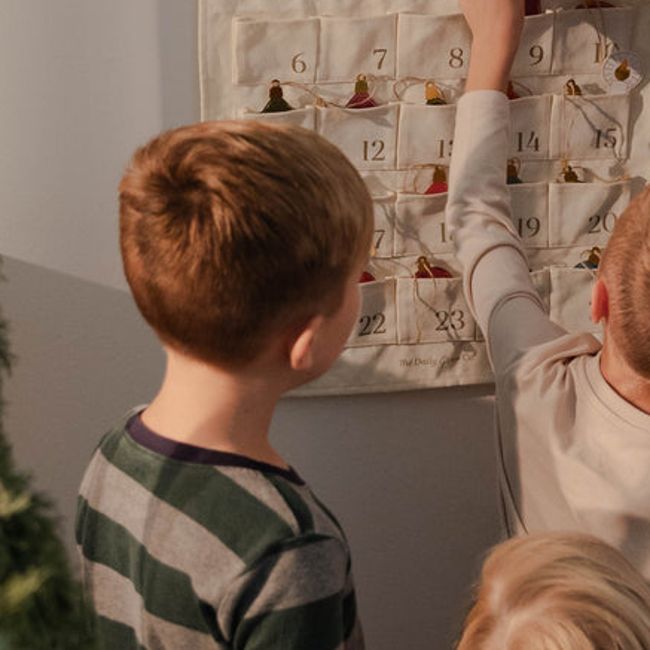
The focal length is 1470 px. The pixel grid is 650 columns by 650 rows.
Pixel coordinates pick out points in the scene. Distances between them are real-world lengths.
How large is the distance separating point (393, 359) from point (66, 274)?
34 cm

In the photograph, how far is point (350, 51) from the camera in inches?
57.3

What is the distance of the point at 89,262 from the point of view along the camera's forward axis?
4.80 ft

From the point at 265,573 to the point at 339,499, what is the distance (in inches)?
23.5

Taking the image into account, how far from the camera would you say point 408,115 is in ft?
4.84

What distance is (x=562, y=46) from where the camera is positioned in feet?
4.87

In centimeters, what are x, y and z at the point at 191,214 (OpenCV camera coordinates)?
(-9, -8, 102)

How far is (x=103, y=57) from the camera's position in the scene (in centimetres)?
143

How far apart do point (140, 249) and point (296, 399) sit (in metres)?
0.52

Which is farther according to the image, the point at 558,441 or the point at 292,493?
the point at 558,441

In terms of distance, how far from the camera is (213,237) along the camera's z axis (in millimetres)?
1005

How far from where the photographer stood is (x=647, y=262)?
4.09 ft

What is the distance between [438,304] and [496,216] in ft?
0.41

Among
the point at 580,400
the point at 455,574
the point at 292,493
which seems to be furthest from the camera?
the point at 455,574

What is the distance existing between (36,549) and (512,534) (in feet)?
3.34

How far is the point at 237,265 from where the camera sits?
1.00m

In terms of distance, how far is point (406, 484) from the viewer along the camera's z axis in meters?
1.57

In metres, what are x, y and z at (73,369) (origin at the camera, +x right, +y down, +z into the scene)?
(-0.25, 0.04, 1.49)

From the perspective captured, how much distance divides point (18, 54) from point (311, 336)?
1.77 ft

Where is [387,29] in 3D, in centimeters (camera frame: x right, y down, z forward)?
(6, -29, 145)

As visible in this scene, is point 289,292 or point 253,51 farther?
point 253,51

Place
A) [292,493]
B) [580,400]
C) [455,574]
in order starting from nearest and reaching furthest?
[292,493] → [580,400] → [455,574]
